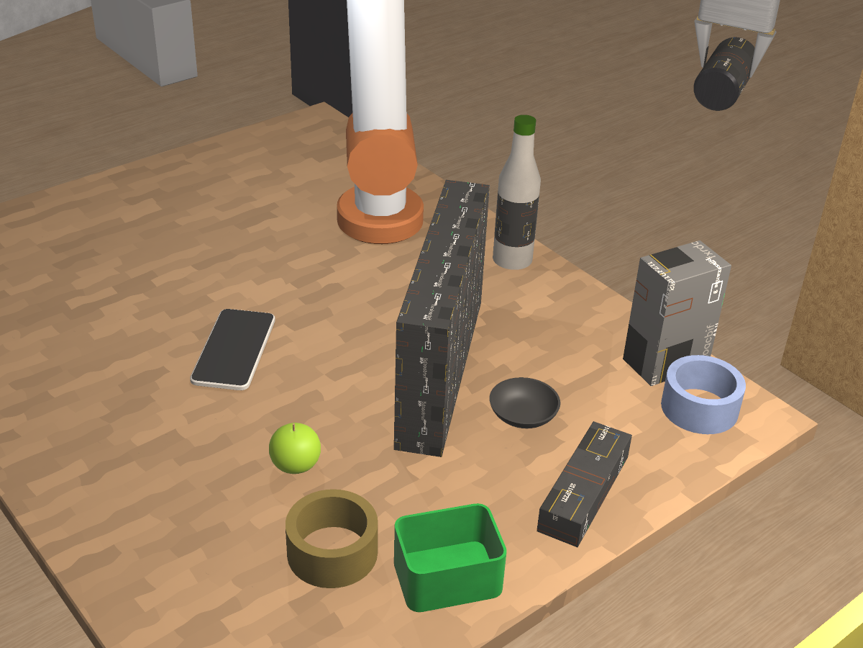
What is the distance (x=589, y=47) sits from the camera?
434.3 cm

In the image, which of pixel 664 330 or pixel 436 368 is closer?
pixel 436 368

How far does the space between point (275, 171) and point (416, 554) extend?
86.4 cm

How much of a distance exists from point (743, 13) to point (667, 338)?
0.496 meters

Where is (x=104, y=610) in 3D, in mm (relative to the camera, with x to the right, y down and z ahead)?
(-338, 296, 1200)

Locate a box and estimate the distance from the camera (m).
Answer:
(674, 308), 1.449 m

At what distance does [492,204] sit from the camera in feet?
11.220

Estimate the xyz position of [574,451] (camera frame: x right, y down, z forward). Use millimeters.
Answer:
(168, 149, 1358)

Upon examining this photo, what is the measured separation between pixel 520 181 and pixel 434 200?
0.266m

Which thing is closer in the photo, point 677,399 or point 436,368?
point 436,368

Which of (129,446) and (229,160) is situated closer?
(129,446)

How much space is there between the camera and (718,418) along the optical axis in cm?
143.3

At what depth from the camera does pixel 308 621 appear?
47.16 inches

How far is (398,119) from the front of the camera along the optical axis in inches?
66.06

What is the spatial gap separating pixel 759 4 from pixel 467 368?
64.9cm

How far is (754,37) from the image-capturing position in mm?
4472

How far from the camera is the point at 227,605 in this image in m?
1.210

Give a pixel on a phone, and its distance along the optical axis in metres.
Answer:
(233, 350), 1.535 metres

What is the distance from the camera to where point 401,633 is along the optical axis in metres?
1.189
